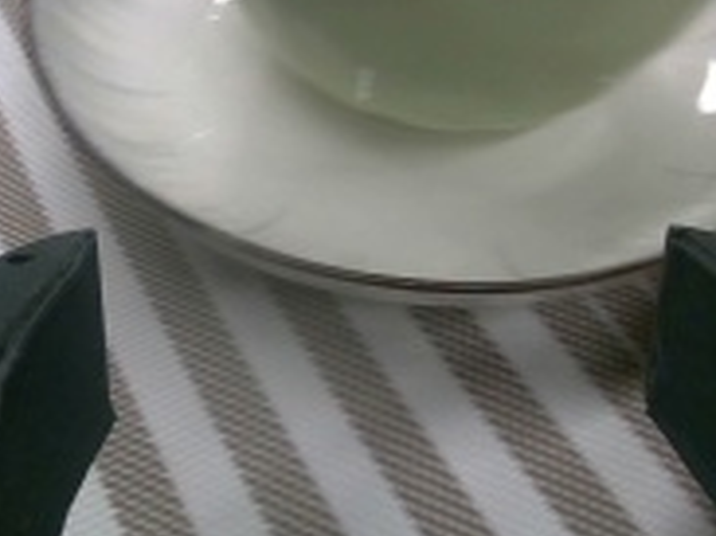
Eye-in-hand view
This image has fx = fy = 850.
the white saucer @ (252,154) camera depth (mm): 201
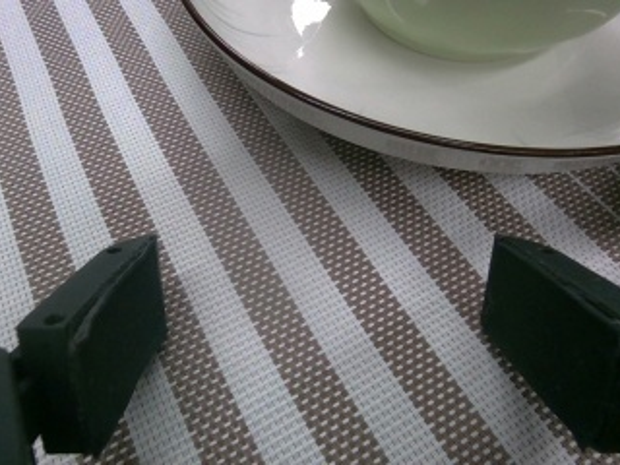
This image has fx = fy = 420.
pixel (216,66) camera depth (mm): 145
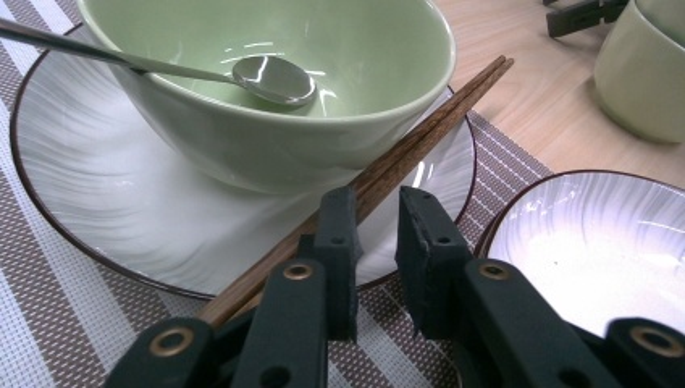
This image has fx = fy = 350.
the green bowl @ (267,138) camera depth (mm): 91
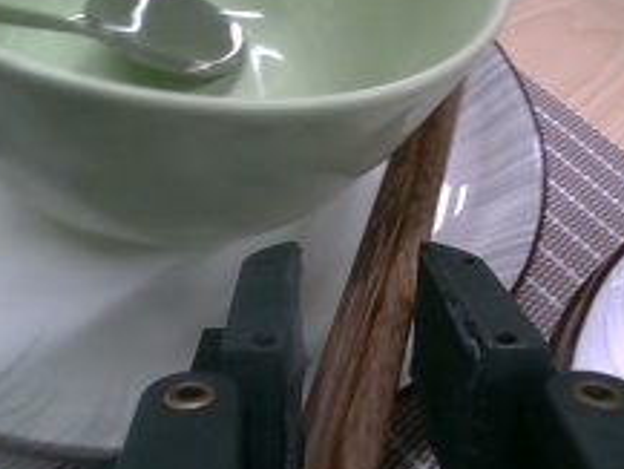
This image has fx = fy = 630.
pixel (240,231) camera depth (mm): 98
